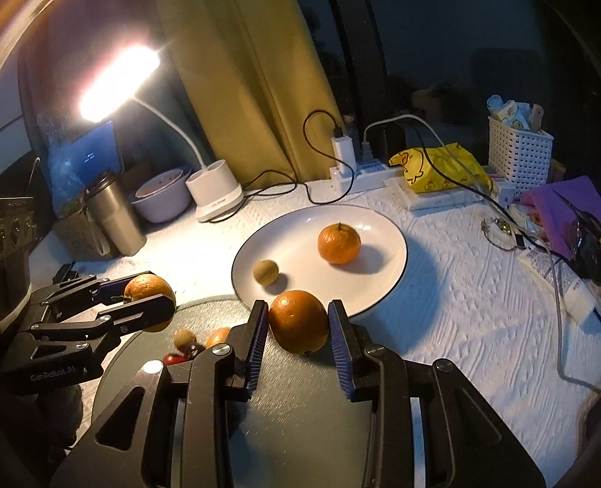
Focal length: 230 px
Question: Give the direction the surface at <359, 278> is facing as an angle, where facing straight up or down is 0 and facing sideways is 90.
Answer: 3 degrees

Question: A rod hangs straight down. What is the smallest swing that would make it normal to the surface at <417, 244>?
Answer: 0 degrees

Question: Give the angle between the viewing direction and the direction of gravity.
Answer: 53 degrees

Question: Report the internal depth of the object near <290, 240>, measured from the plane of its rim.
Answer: 0.022 m

